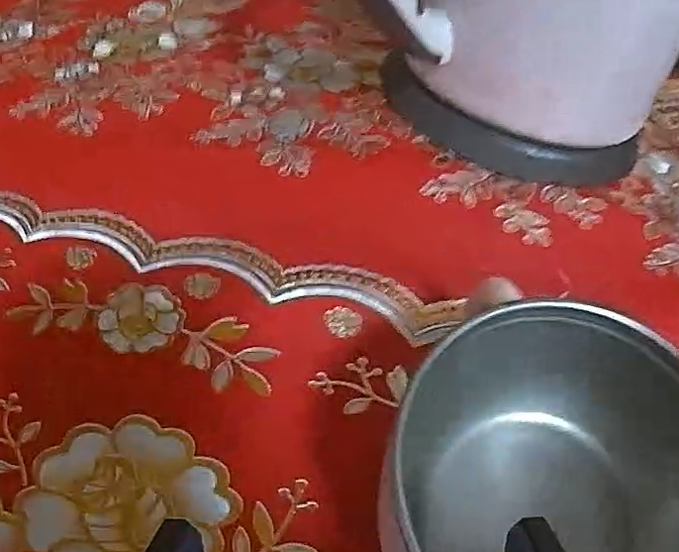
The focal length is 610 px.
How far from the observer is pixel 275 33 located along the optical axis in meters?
0.34

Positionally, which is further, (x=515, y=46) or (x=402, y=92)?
(x=402, y=92)

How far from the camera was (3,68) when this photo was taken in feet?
0.98

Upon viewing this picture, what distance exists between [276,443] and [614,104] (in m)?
0.21

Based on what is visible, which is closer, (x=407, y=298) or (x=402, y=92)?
(x=407, y=298)

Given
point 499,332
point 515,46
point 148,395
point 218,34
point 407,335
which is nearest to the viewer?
point 499,332

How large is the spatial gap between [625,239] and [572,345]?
0.379ft

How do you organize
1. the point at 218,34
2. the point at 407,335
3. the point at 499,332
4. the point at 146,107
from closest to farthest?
the point at 499,332
the point at 407,335
the point at 146,107
the point at 218,34

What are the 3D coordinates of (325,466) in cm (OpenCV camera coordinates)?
(-0.4, 5.5, 17.0)

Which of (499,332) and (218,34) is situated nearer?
(499,332)

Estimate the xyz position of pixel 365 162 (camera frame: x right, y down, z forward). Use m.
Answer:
(0.011, -0.050, 0.262)

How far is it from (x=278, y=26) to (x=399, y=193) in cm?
15.9

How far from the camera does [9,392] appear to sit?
0.17 m

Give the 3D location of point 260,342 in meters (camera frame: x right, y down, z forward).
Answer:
(-0.026, 0.021, 0.196)

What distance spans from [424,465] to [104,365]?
0.10 meters

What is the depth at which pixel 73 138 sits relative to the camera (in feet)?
0.85

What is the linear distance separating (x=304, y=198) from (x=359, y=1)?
0.268ft

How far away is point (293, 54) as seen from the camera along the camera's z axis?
1.046 feet

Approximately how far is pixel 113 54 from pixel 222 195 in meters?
0.14

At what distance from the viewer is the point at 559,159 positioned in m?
0.27

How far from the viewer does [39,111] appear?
0.27 metres

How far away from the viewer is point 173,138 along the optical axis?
0.26m

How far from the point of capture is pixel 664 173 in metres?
0.29
